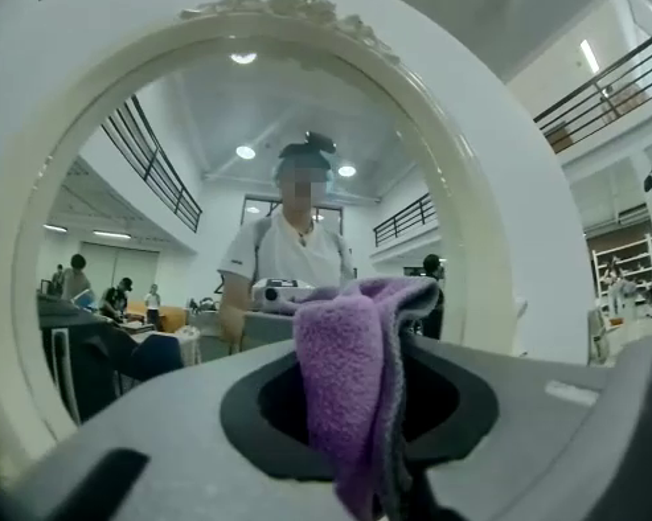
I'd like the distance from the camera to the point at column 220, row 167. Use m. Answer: 5.36 metres.
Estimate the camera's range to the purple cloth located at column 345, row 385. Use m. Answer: 0.07 metres.
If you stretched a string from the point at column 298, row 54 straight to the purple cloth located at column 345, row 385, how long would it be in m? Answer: 0.37 metres.
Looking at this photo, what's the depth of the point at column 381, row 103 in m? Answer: 0.23 metres.
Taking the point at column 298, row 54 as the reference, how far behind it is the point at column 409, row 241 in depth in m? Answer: 5.18 metres.
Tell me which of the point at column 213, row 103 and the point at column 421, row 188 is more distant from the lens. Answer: The point at column 421, row 188.
